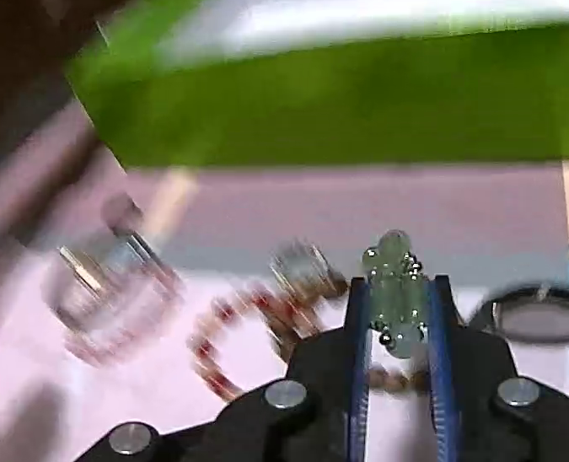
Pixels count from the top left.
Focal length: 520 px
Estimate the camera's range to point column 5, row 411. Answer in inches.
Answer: About 8.6in.
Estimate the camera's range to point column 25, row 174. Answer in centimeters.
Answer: About 29.2cm.
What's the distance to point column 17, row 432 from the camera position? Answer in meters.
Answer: About 0.208m.
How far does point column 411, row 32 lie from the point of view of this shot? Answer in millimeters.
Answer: About 178mm.
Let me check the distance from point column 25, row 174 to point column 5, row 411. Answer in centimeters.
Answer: About 14.2cm.
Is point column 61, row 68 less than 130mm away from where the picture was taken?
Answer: Nope.
